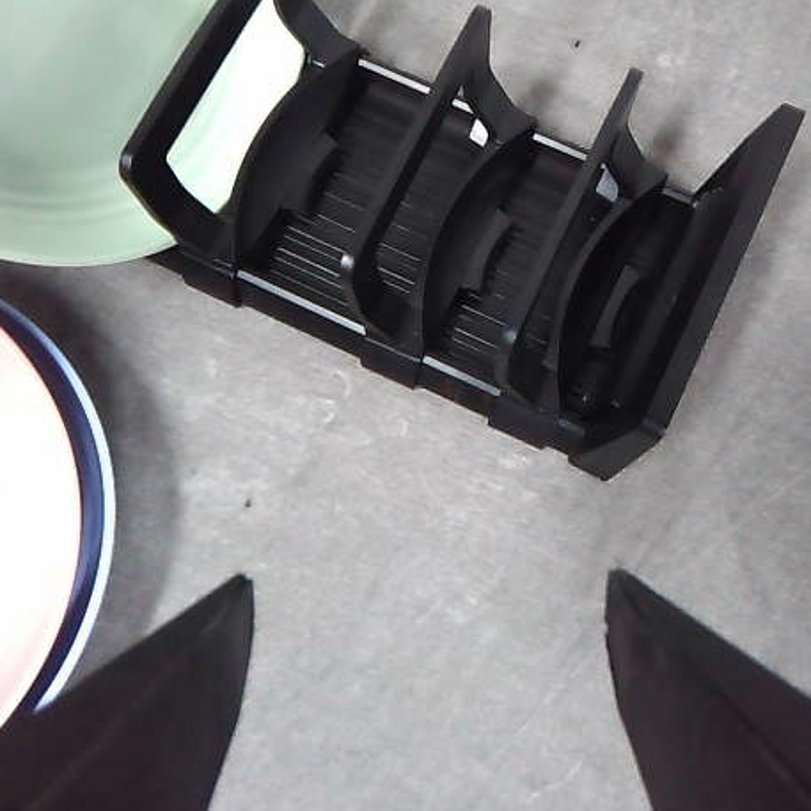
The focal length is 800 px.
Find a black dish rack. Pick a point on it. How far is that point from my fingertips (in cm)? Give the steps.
Where the fingertips would meet: at (432, 599), depth ≈ 12.3 cm
Black dish rack: at (511, 272), depth ≈ 31.9 cm
Forward = object depth − fingertip depth = 31.9 − 12.3 = 19.6 cm
Right of the fingertips ≈ 3.3 cm
Down from the fingertips ≈ -8.4 cm
Total distance = √(forward² + right² + down²) = √(19.6² + 3.3² + (-8.4)²) = 21.6 cm
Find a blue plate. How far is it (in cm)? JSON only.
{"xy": [89, 446], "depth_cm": 28.4}
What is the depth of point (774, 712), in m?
0.08
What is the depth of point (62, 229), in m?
0.27
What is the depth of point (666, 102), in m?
0.34
